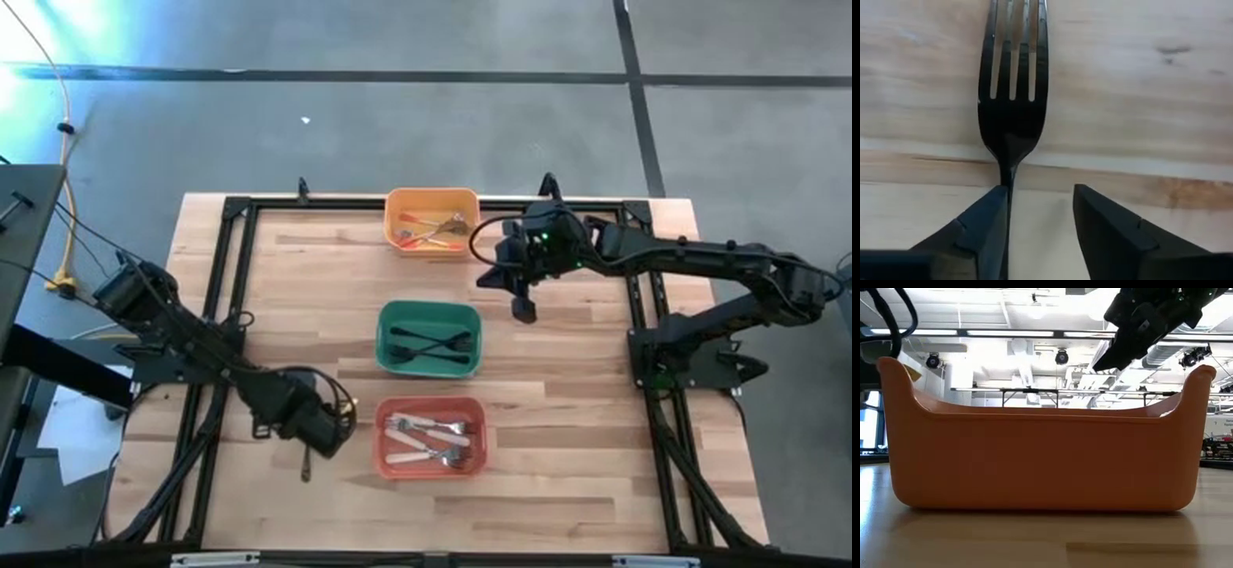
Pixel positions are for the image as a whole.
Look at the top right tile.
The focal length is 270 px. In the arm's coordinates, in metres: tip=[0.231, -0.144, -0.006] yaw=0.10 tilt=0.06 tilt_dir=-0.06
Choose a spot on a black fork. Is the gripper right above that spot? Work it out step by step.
Black fork: pixel (1013, 91)
Going straight down, the gripper lands at: (1041, 190)
Offset right in the image ≈ -0.013 m
Offset up in the image ≈ 0.042 m
Image right, in the arm's axes = (cos(yaw), sin(yaw)) = (cos(0.10), sin(0.10)) = (0.995, 0.100)
Image up, in the arm's axes = (-sin(yaw), cos(yaw)) = (-0.100, 0.995)
Move = offset right × image right + offset up × image up = -0.013 × (0.995, 0.100) + 0.042 × (-0.100, 0.995) = (-0.017, 0.040) m
New position = tip + move = (0.231, -0.144) + (-0.017, 0.040) = (0.214, -0.104) m
Distance to move = √((-0.017)² + 0.040²) = 0.043 m
Lined up (within 0.02 m)? 0.043 ≥ 0.02, so no
